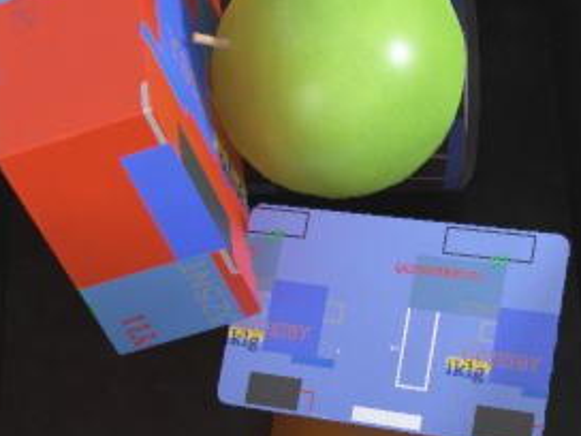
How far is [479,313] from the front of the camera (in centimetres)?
49.0

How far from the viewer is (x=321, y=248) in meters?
0.509

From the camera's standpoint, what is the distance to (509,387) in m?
0.482

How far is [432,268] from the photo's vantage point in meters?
0.497

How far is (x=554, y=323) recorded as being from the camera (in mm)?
482

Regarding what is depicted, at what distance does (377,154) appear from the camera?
0.506 meters

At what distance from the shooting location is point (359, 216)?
507 millimetres

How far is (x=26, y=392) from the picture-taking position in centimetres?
62.1

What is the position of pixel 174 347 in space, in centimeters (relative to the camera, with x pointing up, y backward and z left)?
(-4.2, -63.0, 3.8)

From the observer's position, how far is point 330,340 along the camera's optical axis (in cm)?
50.2
